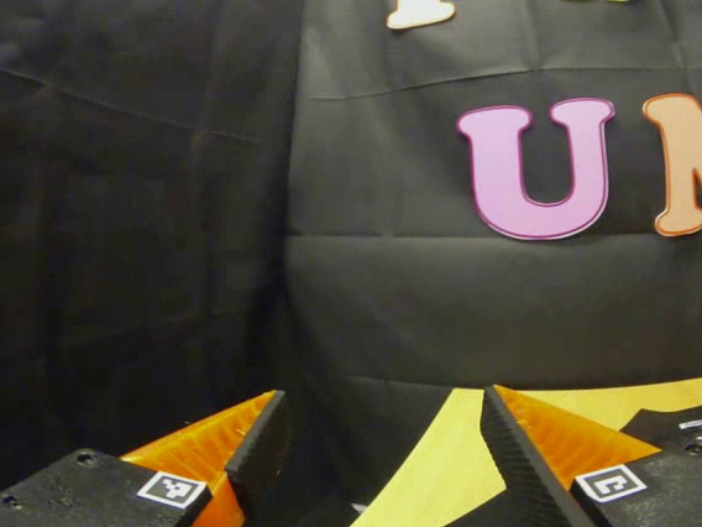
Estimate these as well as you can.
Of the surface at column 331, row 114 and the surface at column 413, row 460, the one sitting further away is the surface at column 331, row 114.
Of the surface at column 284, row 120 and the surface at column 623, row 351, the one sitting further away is the surface at column 284, row 120.
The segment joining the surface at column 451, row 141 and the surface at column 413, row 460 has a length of 67.8 cm.
